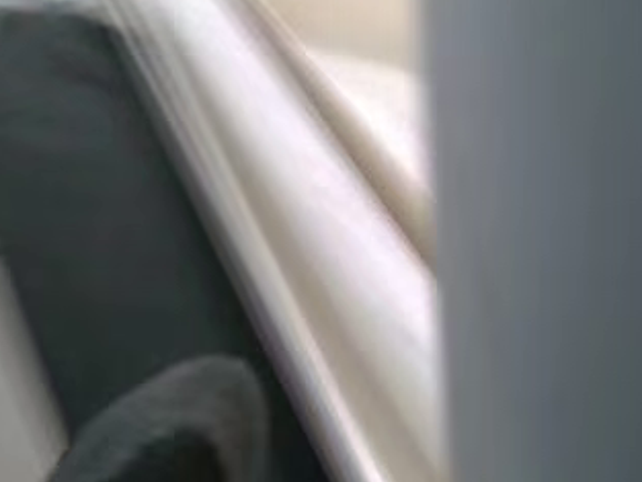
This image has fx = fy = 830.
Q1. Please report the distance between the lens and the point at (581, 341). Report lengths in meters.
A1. 0.076

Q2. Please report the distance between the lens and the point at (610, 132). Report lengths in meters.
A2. 0.070

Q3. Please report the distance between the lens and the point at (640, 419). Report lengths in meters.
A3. 0.073

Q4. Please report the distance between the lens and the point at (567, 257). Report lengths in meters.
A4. 0.076

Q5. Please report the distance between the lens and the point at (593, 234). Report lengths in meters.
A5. 0.073

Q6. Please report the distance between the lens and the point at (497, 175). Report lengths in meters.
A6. 0.083

